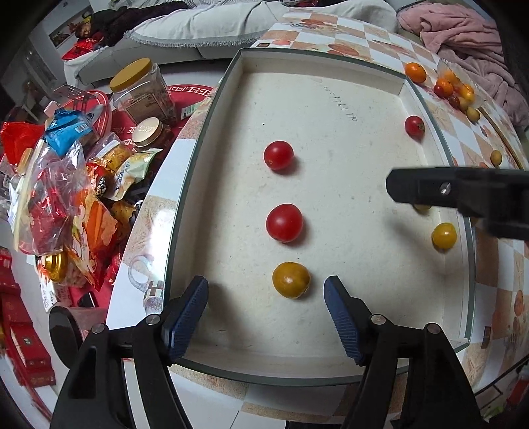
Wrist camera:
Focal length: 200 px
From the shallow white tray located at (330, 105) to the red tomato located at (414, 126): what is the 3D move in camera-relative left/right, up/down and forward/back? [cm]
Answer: right 8.7, down 1.9, back 2.3
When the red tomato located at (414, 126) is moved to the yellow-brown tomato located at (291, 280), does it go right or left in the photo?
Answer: left
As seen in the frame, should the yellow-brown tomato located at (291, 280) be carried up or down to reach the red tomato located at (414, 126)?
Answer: up
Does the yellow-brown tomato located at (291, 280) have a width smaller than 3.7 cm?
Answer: yes
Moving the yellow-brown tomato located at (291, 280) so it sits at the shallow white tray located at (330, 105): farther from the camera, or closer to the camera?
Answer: farther
